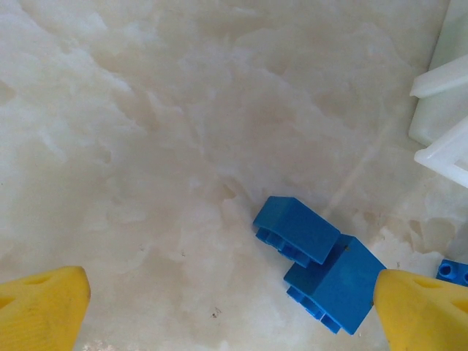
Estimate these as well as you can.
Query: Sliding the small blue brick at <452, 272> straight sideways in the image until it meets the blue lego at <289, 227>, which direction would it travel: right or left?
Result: left
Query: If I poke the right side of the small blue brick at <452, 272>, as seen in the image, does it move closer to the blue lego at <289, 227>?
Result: yes
